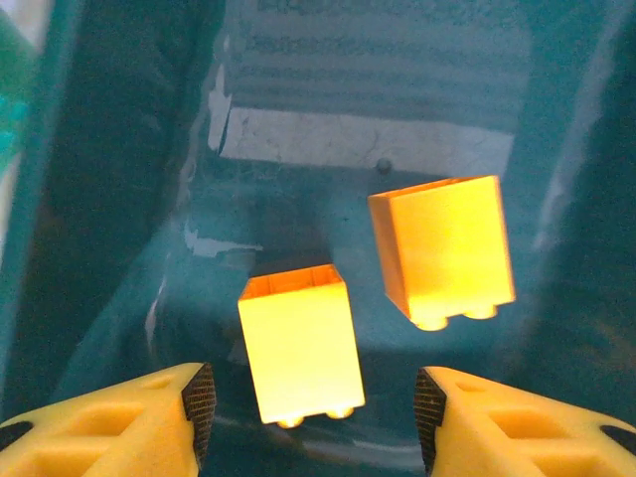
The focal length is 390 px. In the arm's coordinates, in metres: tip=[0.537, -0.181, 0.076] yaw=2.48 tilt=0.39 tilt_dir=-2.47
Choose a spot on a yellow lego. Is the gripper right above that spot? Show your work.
Yellow lego: pixel (294, 312)
Where the gripper would land: (307, 353)
Offset right in the picture ≈ -0.004 m
Offset up in the picture ≈ 0.012 m
Picture right, in the arm's axes = (cos(yaw), sin(yaw)) = (cos(2.48), sin(2.48)) = (-0.789, 0.614)
Picture up, in the arm's axes = (-sin(yaw), cos(yaw)) = (-0.614, -0.789)
Move = offset right × picture right + offset up × picture up = -0.004 × (-0.789, 0.614) + 0.012 × (-0.614, -0.789) = (-0.004, -0.012) m
Goal = tip + move = (0.537, -0.181) + (-0.004, -0.012) = (0.533, -0.193) m
Distance to move = √((-0.004)² + (-0.012)²) = 0.013 m
Lined up (within 0.02 m)? 0.013 < 0.02, so yes
